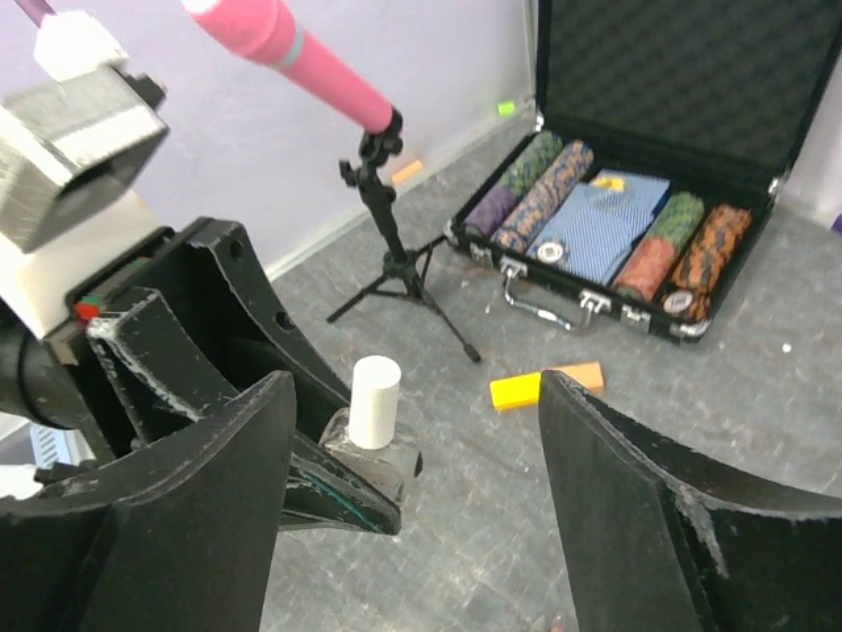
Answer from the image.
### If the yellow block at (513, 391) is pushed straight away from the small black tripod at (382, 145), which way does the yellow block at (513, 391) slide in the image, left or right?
right

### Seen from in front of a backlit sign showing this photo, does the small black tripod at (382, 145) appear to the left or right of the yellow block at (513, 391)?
left

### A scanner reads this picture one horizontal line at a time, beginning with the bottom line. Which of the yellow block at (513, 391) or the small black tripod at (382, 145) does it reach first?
the yellow block

